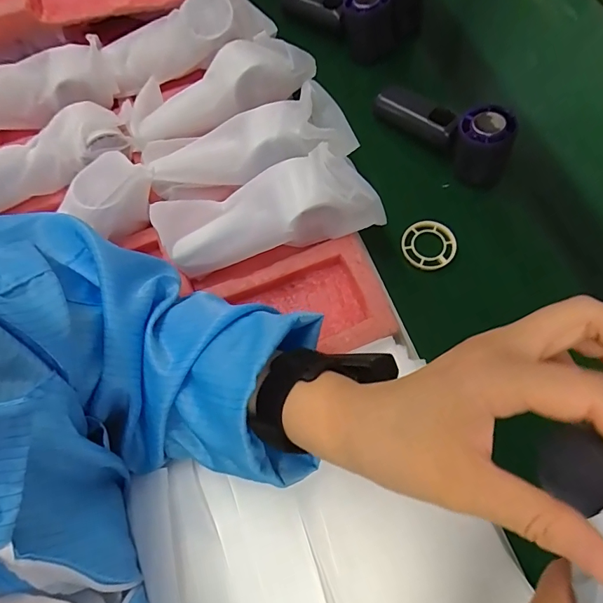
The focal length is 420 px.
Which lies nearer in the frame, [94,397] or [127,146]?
[94,397]

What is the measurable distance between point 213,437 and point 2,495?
0.114 meters

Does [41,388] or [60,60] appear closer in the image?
[41,388]

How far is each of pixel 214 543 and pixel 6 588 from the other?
0.485 ft

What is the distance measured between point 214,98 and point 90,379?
286 millimetres

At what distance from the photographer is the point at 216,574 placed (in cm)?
30.0

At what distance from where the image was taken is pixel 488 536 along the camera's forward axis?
0.964ft

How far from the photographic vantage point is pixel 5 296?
0.666ft

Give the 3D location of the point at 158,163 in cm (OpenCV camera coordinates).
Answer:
(-13.6, -13.1, 40.0)

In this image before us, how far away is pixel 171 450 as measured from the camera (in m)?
0.300

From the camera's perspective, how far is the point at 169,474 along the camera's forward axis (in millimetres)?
308

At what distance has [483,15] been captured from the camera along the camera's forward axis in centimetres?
68.1

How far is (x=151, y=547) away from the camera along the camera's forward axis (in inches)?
11.93

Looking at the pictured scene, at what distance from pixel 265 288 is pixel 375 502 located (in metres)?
0.197

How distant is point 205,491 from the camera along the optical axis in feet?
1.013

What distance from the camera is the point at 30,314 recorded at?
208 mm

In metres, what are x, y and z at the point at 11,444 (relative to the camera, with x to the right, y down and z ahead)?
(-0.113, 0.056, 0.165)

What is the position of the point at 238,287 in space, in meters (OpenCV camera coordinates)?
(-0.057, -0.013, 0.383)

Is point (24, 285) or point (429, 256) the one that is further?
point (429, 256)

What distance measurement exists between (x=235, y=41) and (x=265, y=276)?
23.9 centimetres

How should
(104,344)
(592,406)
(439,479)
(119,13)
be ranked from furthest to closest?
(119,13) → (104,344) → (439,479) → (592,406)

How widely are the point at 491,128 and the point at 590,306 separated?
263mm

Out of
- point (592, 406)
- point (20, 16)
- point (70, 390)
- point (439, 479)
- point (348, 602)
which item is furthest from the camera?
point (20, 16)
